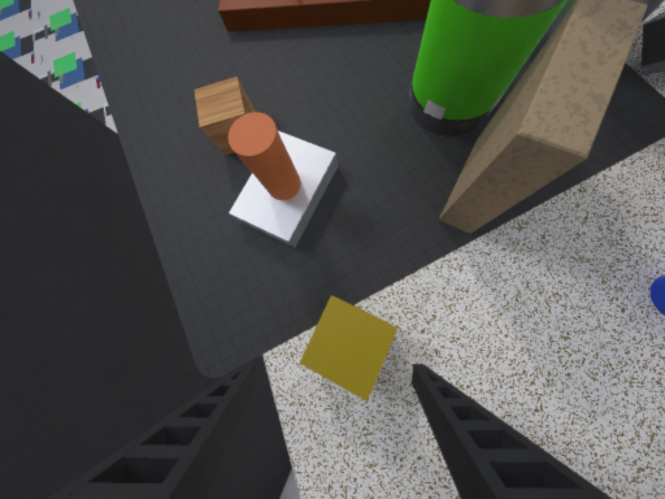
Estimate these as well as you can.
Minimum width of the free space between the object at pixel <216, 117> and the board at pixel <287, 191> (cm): 1.9
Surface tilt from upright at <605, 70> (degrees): 90
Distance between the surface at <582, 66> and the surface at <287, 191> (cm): 15.6
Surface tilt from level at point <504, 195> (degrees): 90
